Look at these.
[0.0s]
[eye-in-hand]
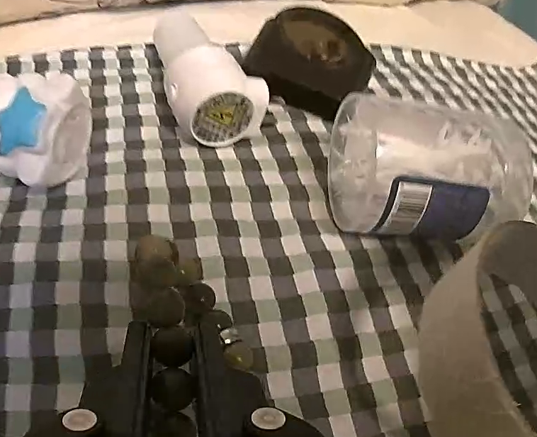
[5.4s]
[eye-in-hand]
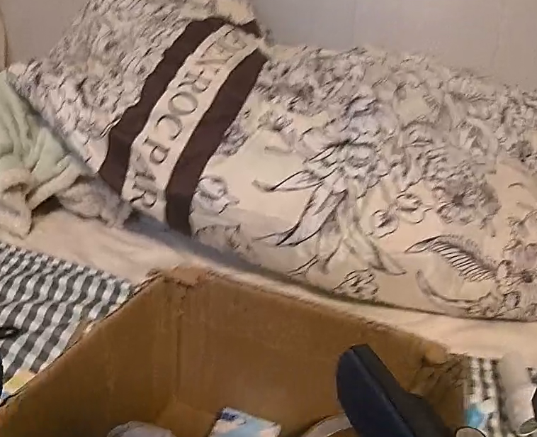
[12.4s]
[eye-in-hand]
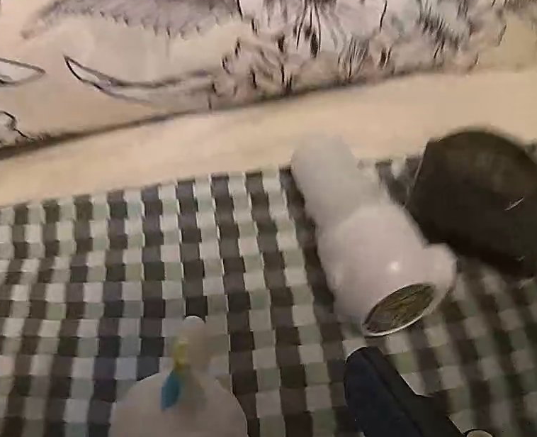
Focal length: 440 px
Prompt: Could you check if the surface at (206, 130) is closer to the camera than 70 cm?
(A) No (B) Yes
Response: B

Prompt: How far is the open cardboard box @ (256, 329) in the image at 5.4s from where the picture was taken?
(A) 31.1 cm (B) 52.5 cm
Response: A

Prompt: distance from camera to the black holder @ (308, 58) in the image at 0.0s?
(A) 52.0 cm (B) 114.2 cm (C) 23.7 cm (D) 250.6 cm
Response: C

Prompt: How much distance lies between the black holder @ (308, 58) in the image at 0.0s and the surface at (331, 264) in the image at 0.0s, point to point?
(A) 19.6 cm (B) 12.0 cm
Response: B

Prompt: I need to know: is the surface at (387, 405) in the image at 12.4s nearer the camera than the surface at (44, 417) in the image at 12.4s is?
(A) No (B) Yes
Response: B

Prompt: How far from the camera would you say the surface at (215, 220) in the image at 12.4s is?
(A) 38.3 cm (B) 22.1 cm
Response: B

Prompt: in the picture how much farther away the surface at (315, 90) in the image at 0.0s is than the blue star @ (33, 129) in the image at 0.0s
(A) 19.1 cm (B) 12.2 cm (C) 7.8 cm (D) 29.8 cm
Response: C

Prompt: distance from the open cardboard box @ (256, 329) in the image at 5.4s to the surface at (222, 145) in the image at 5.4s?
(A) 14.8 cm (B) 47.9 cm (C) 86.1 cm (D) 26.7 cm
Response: D

